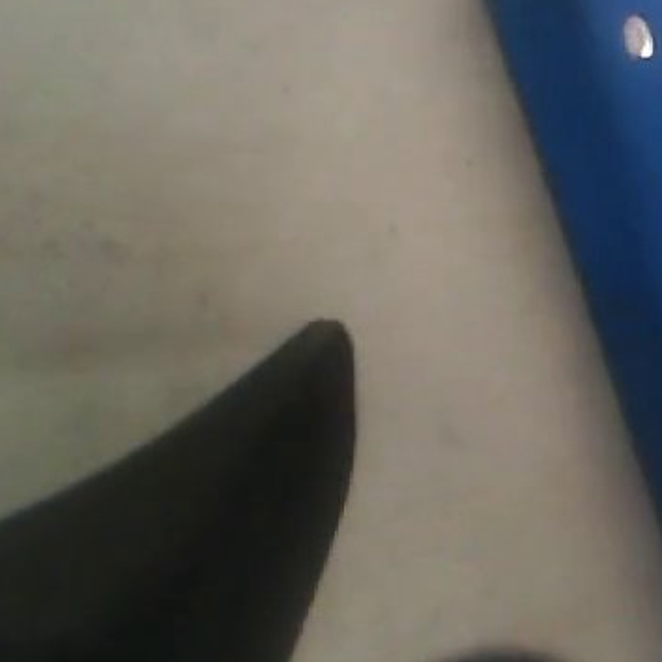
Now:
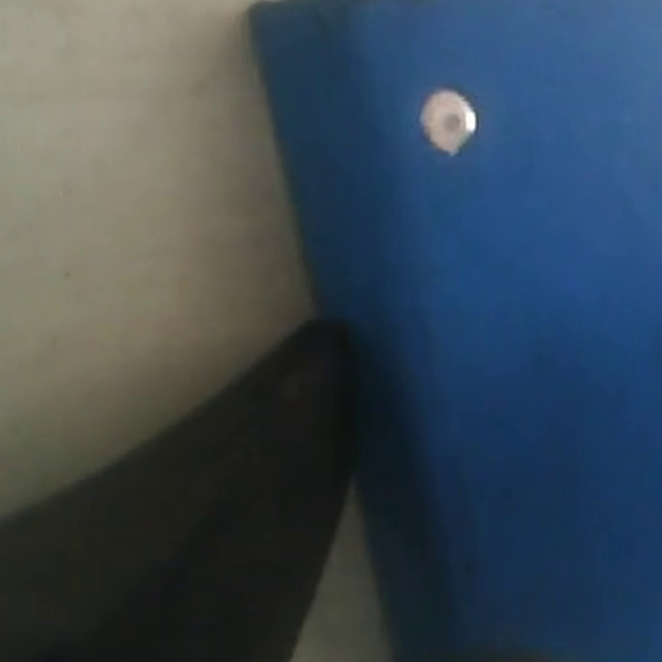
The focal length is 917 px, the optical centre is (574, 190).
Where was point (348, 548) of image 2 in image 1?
on the gripper
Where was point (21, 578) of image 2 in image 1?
on the gripper
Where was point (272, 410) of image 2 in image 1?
on the gripper
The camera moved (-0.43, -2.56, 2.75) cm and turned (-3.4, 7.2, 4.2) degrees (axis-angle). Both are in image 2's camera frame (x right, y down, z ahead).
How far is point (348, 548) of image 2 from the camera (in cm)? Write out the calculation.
Match in image 1: it moves with the camera, so can't triangulate
Depth by eye ≈ 9.9 cm
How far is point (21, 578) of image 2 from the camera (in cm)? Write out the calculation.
Match in image 1: it moves with the camera, so can't triangulate
Depth by eye ≈ 6.3 cm
